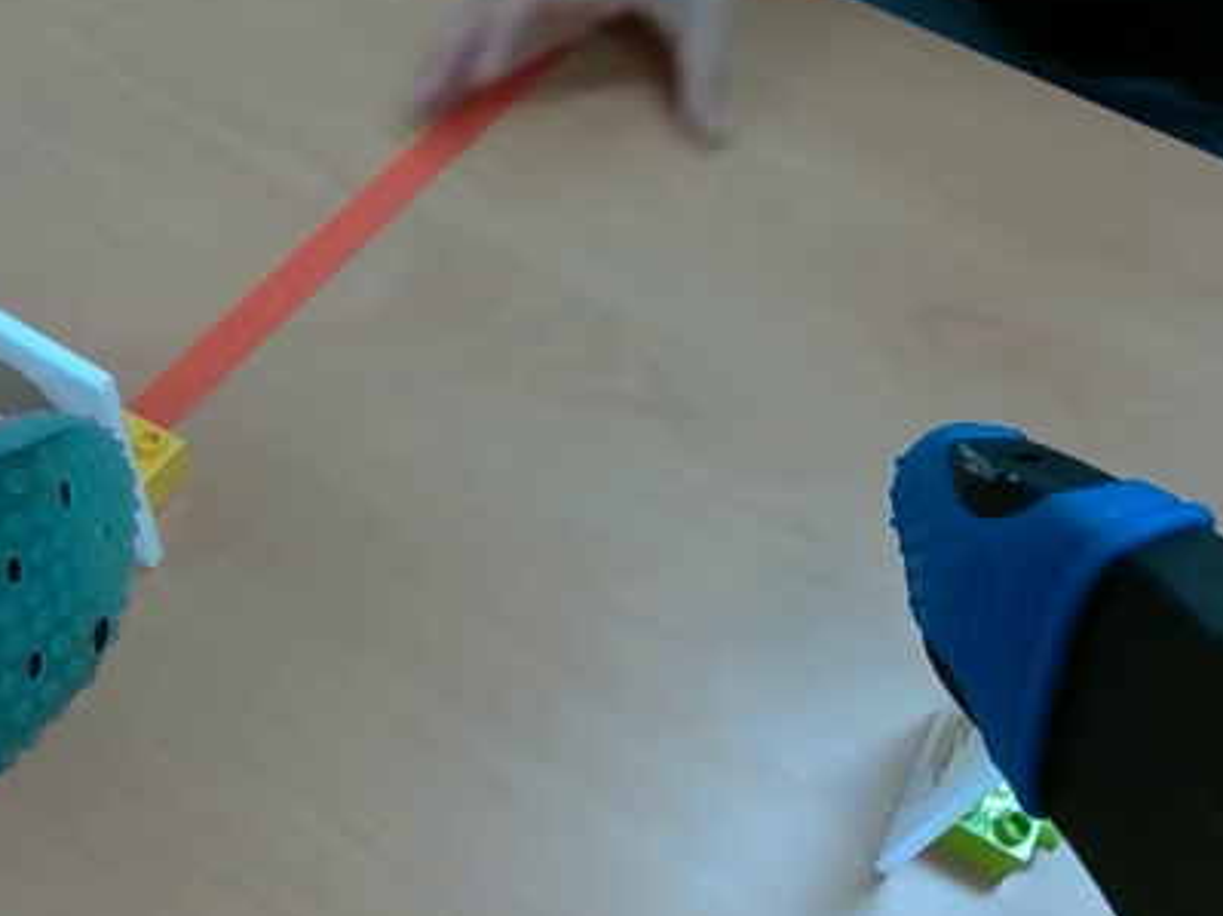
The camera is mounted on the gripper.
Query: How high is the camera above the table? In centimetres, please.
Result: 36.8 cm
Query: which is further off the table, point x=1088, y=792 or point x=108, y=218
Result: point x=1088, y=792
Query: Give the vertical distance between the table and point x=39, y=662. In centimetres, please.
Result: 25.5 cm
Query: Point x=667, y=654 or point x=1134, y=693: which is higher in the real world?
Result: point x=1134, y=693
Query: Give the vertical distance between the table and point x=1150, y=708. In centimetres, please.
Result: 28.7 cm
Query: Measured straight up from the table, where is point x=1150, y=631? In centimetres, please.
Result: 29.1 cm
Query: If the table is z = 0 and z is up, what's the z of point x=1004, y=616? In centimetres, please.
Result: 27.4 cm
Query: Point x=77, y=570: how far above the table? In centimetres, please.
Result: 25.6 cm
